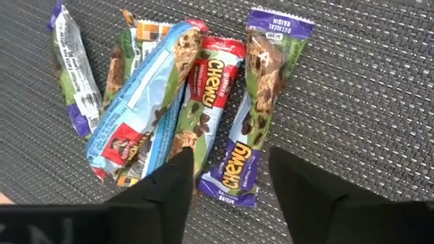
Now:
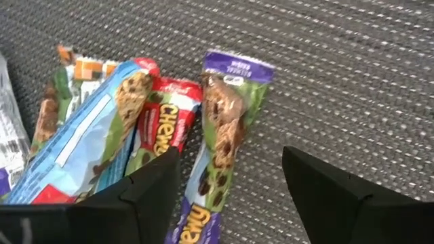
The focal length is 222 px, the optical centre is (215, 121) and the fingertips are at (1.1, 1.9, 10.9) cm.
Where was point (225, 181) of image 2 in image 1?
[265, 124]
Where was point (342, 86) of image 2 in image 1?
[383, 40]
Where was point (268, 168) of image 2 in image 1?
[303, 118]
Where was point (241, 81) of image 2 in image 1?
[281, 37]
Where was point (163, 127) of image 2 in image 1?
[211, 79]
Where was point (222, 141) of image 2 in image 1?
[263, 89]
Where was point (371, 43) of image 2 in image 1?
out of view
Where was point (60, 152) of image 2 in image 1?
[130, 98]
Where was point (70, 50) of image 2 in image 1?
[131, 15]
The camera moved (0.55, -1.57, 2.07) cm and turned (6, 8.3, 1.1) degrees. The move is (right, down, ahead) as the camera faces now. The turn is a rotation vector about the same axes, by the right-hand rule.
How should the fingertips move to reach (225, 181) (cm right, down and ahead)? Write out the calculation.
Match in image 1: (265, 124)
Lens distortion: small
Corrected for the turn = (265, 124) rotated by (-6, -8.3, -1.1) degrees = (233, 146)
Parallax in y = 146 − 181 = -35 px
Pixels from centre = 146 − 121 = 25 px
Depth = (focal length × move down − pixels from centre × move ahead) ÷ parallax = (222 × (-1.57) − 25 × 2.07) ÷ (-35) = (-348.54 − 51.75) ÷ (-35) = -400.29 ÷ (-35) = 11.4 cm
Right of the camera = (x − centre x) × depth ÷ focal length = (225 − 215) × 11.4 ÷ 222 = 0.5 cm
Down from the camera = (y − centre y) × depth ÷ focal length = (181 − 121) × 11.4 ÷ 222 = 3.1 cm
Offset = (right, down, depth) − fingertips = (0.5, 3.1, 11.4) − (1.1, 1.9, 10.9) = (-0.6, 1.2, 0.5) cm
Between the fingers? maybe
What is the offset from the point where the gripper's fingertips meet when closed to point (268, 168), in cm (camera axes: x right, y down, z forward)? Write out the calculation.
Match in image 1: (303, 118)
Lens distortion: small
Corrected for the turn = (303, 118) rotated by (-6, -8.3, -1.1) degrees = (268, 140)
Parallax in y = 140 − 168 = -28 px
Pixels from centre = 140 − 121 = 19 px
Depth = (focal length × move down − pixels from centre × move ahead) ÷ parallax = (222 × (-1.57) − 19 × 2.07) ÷ (-28) = (-348.54 − 39.33) ÷ (-28) = -387.87 ÷ (-28) = 13.9 cm
Right of the camera = (x − centre x) × depth ÷ focal length = (268 − 215) × 13.9 ÷ 222 = 3.3 cm
Down from the camera = (y − centre y) × depth ÷ focal length = (168 − 121) × 13.9 ÷ 222 = 2.9 cm
Offset = (right, down, depth) − fingertips = (3.3, 2.9, 13.9) − (1.1, 1.9, 10.9) = (2.2, 1.0, 3.0) cm
Between the fingers? no
